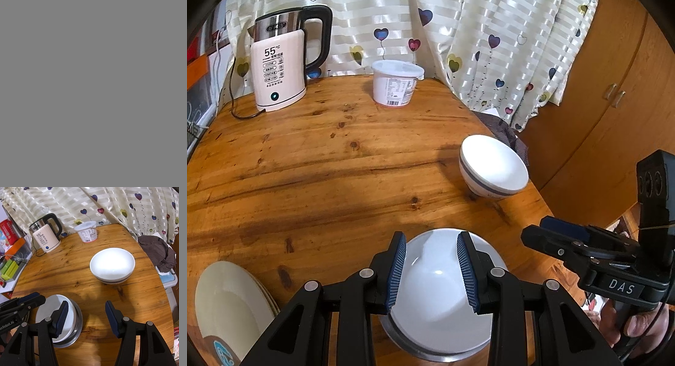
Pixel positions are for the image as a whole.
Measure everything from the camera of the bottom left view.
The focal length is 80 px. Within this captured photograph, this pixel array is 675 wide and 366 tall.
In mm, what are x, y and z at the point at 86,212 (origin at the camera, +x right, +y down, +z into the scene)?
(-15, -475, 492)

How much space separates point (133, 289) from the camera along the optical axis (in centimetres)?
19.9

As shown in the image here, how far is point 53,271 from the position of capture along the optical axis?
35.3 cm

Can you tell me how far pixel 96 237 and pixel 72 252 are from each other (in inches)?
5.65

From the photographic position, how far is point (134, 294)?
0.619 feet

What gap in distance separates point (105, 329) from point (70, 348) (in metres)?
0.10

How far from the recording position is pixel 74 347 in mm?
147

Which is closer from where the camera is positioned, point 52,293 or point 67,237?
point 52,293

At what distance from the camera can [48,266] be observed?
0.39 m

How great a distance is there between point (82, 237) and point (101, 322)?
379 mm

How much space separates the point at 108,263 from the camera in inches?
9.22

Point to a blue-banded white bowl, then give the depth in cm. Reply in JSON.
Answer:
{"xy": [111, 265], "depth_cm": 23.3}

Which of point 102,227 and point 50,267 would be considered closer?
point 50,267

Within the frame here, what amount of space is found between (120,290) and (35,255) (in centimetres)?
70.1

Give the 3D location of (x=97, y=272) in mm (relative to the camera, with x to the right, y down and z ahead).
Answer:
(20, -10, 208)

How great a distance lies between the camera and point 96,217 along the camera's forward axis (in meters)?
0.53

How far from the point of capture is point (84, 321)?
7.33 inches

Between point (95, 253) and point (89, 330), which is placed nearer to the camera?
point (89, 330)
